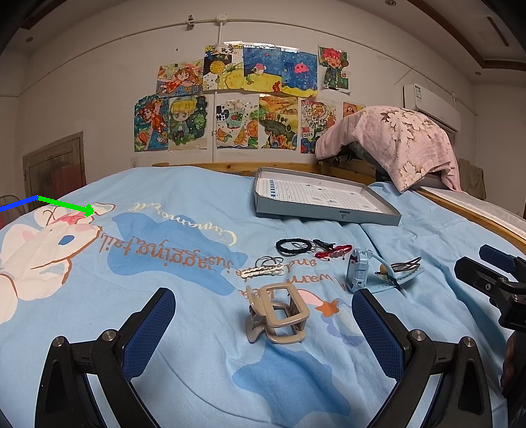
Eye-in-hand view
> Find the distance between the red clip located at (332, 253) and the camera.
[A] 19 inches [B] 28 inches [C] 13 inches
[C] 13 inches
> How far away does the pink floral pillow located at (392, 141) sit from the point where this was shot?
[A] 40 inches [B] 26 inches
[B] 26 inches
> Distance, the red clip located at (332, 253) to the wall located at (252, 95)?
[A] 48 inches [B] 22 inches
[A] 48 inches
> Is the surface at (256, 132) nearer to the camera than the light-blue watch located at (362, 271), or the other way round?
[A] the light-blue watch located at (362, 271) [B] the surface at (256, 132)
[A] the light-blue watch located at (362, 271)
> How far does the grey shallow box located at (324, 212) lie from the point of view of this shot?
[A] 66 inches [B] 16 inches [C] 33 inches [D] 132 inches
[B] 16 inches
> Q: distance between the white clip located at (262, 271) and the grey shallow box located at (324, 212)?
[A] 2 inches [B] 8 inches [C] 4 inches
[B] 8 inches
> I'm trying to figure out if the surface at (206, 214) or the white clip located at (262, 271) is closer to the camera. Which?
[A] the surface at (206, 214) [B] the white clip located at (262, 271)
[B] the white clip located at (262, 271)
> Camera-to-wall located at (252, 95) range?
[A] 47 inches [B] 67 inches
[A] 47 inches
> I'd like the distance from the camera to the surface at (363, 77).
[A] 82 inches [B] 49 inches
[B] 49 inches
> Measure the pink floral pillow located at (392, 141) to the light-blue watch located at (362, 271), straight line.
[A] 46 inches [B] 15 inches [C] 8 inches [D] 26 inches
[D] 26 inches
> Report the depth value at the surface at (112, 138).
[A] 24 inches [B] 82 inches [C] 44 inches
[C] 44 inches
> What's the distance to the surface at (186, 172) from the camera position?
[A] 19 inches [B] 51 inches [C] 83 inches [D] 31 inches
[A] 19 inches
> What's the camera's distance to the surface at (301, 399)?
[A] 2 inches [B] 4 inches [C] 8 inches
[B] 4 inches
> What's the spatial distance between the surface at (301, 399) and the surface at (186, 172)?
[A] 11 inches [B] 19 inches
[B] 19 inches
